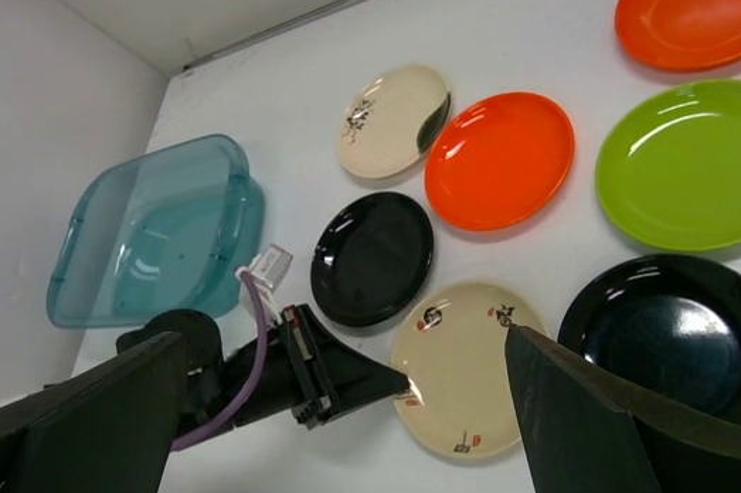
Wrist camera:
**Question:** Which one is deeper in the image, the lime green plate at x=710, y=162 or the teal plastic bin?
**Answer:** The teal plastic bin.

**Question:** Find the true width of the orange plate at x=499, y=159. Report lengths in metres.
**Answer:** Around 0.148 m.

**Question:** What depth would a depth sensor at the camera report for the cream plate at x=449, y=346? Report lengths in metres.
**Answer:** Around 0.508 m.

